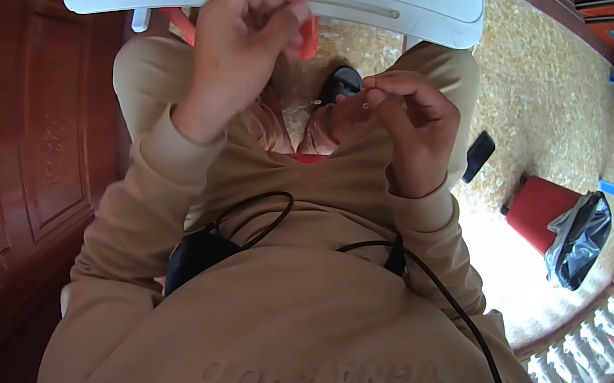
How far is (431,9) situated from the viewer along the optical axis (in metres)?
0.30

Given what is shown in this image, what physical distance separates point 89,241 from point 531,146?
1282 millimetres

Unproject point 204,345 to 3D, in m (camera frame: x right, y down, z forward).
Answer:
(-0.074, 0.119, 0.195)

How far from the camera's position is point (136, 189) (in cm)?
22.2

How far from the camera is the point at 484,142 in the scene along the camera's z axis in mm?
874

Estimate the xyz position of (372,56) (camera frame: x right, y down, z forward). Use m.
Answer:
(0.192, -0.377, 0.767)

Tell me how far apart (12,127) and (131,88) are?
0.30 m

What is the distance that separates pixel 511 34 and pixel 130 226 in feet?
3.89

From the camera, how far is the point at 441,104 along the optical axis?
22.5cm

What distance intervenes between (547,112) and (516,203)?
1.254 feet

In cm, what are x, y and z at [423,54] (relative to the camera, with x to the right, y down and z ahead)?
(18.7, -20.9, 40.6)

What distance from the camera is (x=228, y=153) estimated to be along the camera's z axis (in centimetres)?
41.9

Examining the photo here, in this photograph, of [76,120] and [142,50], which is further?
[76,120]

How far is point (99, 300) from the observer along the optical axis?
0.20m

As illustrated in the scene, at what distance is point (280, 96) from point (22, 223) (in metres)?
0.72

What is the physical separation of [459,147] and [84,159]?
851 mm

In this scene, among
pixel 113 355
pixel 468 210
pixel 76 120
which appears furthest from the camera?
pixel 468 210

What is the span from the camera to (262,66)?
197mm

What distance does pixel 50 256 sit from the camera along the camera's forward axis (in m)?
0.48

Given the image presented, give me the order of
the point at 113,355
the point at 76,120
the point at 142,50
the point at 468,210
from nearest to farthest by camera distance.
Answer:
the point at 113,355, the point at 142,50, the point at 76,120, the point at 468,210

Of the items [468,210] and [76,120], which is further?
[468,210]

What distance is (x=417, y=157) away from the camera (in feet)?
0.73

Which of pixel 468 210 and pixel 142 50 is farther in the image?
pixel 468 210
